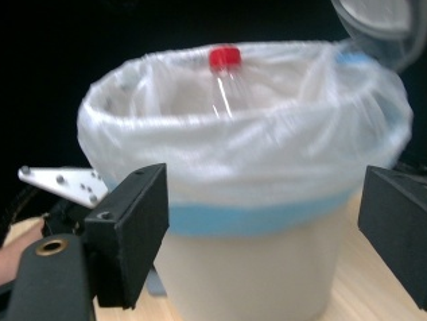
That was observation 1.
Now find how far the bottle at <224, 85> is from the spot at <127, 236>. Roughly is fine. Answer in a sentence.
The distance of the spot at <127, 236> from the bottle at <224, 85> is about 23 cm.
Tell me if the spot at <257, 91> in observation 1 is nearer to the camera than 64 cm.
Yes.
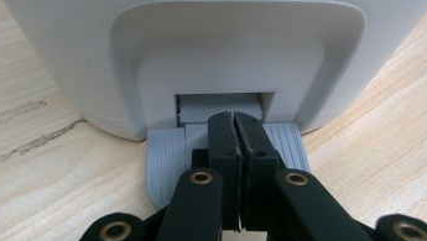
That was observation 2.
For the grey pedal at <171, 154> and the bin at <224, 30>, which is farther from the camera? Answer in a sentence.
Of the two, the grey pedal at <171, 154> and the bin at <224, 30>, the farther is the grey pedal.
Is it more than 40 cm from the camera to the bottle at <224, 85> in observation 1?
No.
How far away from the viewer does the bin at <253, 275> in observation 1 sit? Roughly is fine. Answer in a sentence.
The distance from the camera to the bin at <253, 275> in observation 1 is 23 cm.
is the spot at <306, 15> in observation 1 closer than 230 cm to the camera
Yes.
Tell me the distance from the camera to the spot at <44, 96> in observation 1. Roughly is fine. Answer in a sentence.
The spot at <44, 96> in observation 1 sits 90 cm from the camera.
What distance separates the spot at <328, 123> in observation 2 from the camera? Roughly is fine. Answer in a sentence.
The distance between the lens and the spot at <328, 123> in observation 2 is 14 cm.
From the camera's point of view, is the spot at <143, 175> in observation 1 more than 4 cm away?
Yes.
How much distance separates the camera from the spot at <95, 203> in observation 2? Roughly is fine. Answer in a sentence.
The distance from the camera to the spot at <95, 203> in observation 2 is 11 cm.
